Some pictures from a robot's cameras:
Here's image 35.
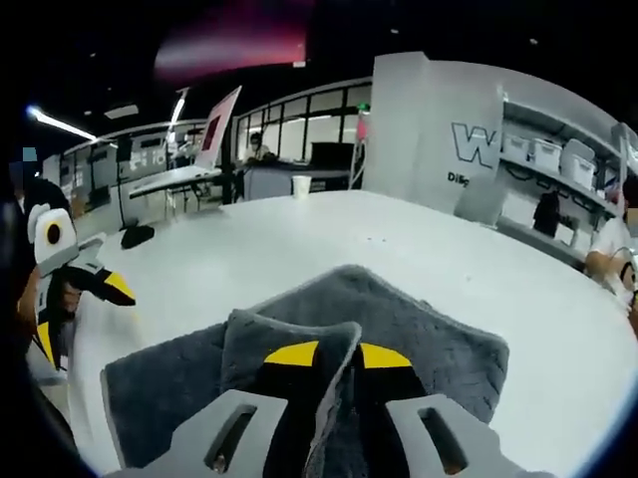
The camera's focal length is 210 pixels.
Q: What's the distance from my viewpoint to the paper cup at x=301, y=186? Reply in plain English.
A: Its depth is about 806 mm.
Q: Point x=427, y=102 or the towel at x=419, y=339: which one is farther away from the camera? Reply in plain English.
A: That's point x=427, y=102.
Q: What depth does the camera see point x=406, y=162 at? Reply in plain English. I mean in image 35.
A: That's 2660 mm.
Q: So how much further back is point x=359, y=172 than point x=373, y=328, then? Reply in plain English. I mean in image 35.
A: Looks like 2825 mm.
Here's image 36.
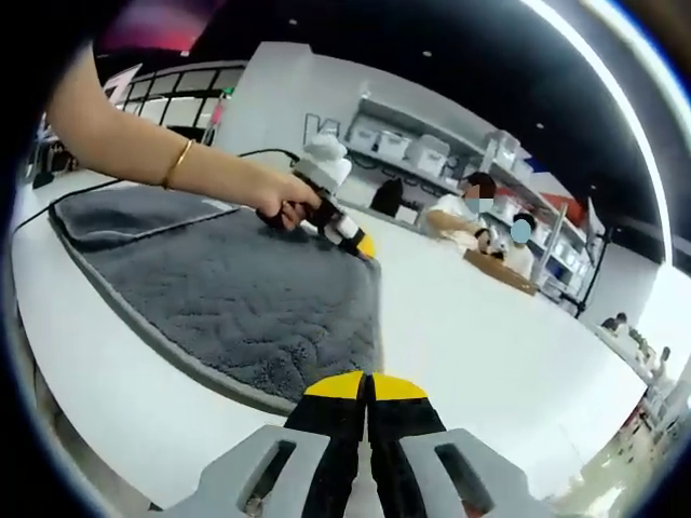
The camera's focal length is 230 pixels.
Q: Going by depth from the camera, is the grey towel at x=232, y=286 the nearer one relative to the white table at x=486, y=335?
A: yes
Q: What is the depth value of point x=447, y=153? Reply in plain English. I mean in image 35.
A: About 2357 mm.
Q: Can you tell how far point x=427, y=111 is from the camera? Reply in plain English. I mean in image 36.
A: Estimated at 2613 mm.
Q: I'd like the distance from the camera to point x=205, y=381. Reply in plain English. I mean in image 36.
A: I'd say 81 mm.
